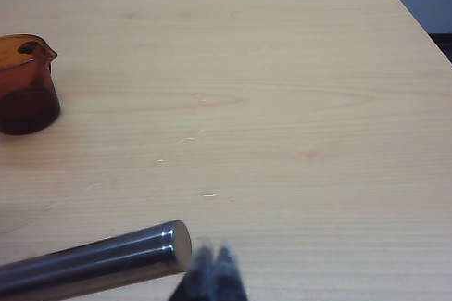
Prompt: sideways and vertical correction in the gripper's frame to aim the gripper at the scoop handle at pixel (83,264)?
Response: It's 5.5 centimetres left and 5.5 centimetres down in the gripper's frame.

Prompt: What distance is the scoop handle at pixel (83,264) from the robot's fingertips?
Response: 8.6 centimetres from the fingertips.

